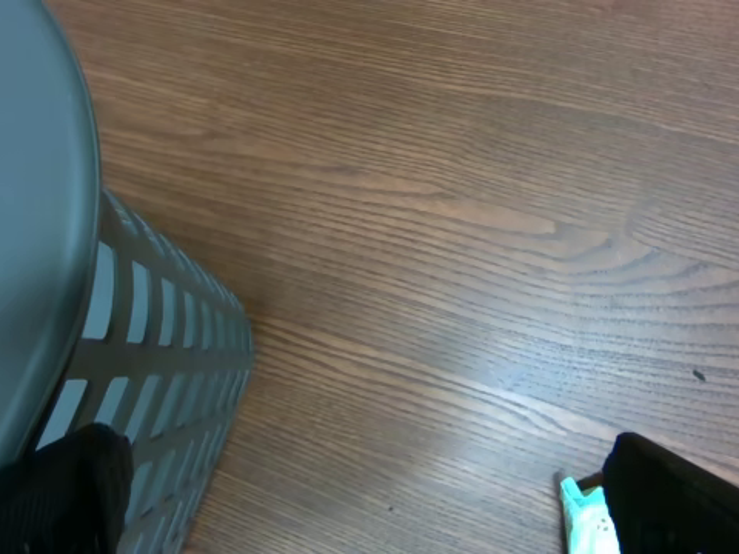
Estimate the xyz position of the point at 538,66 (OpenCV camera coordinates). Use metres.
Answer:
(0.127, -0.159, 0.378)

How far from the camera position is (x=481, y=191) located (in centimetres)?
36.3

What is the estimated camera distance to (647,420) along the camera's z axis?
0.325m

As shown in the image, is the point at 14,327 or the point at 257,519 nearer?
the point at 14,327

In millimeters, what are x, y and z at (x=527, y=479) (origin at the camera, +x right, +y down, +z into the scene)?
(103, 132, 325)

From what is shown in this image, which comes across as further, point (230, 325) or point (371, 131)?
point (371, 131)

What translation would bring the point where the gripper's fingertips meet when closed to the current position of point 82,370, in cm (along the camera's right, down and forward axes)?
(-6.8, -1.1, 2.5)

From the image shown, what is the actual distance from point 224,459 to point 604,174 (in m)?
0.335

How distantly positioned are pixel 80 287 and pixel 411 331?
0.279 m

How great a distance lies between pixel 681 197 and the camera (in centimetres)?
35.0

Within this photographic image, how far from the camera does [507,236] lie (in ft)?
1.167

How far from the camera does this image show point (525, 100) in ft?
1.226

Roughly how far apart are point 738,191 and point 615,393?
0.167 metres

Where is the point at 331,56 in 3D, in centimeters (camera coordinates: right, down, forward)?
(-3.0, -17.5, 39.5)

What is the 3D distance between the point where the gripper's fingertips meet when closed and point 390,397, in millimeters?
252

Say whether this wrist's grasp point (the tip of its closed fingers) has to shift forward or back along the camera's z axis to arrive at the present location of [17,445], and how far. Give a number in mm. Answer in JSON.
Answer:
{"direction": "back", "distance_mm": 17}

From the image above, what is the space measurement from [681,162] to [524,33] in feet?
0.494

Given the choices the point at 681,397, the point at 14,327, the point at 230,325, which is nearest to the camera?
the point at 14,327

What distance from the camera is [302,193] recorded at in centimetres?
37.5

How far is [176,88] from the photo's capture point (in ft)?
1.317

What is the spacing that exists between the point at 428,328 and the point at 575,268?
0.360 ft

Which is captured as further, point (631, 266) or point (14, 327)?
point (631, 266)

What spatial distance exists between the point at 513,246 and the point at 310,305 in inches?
5.90

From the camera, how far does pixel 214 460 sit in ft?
1.069

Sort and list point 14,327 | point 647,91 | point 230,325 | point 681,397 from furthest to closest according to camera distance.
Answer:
point 647,91
point 681,397
point 230,325
point 14,327

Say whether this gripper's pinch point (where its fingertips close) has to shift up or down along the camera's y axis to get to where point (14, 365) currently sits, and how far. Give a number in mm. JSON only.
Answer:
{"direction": "up", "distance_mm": 20}

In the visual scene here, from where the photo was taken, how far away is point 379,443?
13.29 inches
